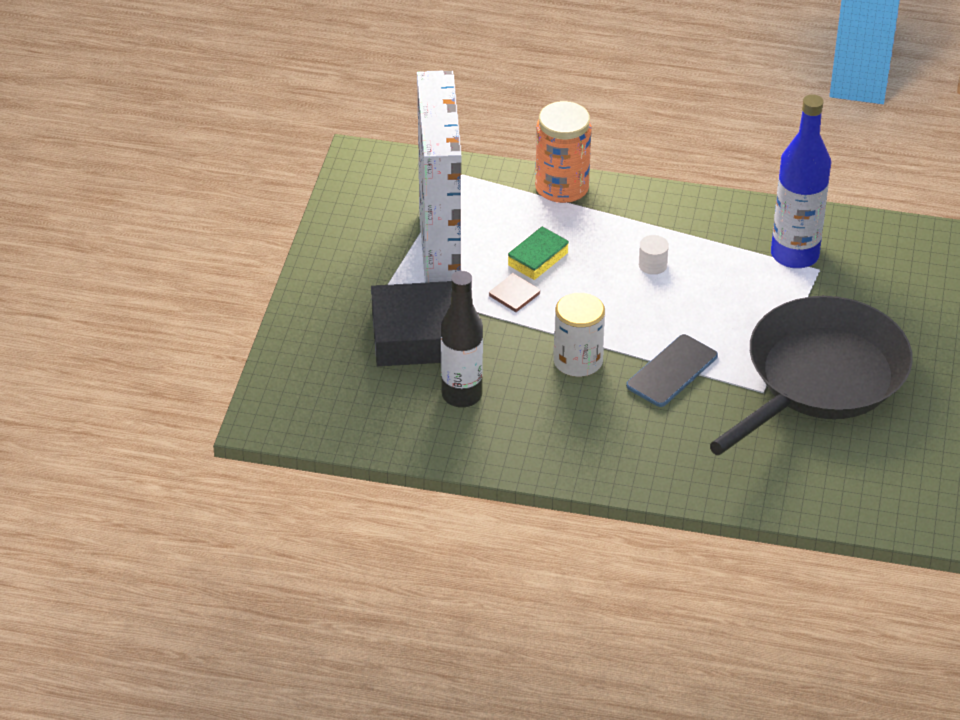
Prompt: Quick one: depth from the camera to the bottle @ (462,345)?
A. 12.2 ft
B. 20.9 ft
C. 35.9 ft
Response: A.

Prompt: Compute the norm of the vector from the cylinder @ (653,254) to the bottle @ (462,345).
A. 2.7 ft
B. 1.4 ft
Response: B.

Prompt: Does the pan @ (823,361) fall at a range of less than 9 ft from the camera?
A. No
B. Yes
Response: A.

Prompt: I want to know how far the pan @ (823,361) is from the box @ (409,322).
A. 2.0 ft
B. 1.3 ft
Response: A.

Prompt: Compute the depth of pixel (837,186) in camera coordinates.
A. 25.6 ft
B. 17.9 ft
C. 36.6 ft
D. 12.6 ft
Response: B.

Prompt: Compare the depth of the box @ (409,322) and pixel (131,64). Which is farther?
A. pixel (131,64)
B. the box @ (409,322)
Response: A.

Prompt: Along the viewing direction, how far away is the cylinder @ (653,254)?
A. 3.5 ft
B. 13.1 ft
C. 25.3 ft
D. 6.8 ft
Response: B.

